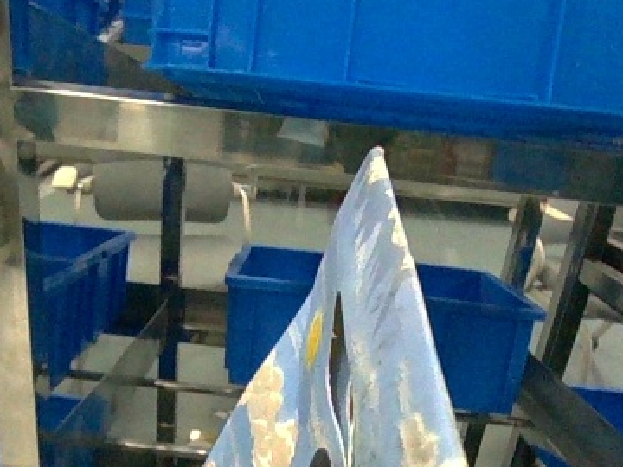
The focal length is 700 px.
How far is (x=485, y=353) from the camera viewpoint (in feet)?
3.30

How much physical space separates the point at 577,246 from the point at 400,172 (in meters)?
0.77

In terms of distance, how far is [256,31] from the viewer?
1.575ft

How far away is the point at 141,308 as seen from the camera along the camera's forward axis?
1.28 meters

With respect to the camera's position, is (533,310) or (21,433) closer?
(21,433)

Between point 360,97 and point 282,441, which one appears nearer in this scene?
point 282,441

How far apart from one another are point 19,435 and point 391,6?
18.30 inches

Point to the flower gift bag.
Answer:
(364, 455)

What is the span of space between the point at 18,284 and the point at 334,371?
48.3cm

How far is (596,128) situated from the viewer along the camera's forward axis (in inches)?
19.99

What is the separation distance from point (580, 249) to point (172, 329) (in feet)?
2.39

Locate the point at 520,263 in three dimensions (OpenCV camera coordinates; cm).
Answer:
(36.2, 5.5, 122.1)

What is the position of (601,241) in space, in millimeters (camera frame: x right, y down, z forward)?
(471, 16, 1150)

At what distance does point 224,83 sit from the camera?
48.1cm

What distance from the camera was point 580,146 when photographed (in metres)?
0.49

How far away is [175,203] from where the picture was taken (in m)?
1.23

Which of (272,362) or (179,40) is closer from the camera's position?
(272,362)

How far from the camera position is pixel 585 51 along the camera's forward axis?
0.48 meters
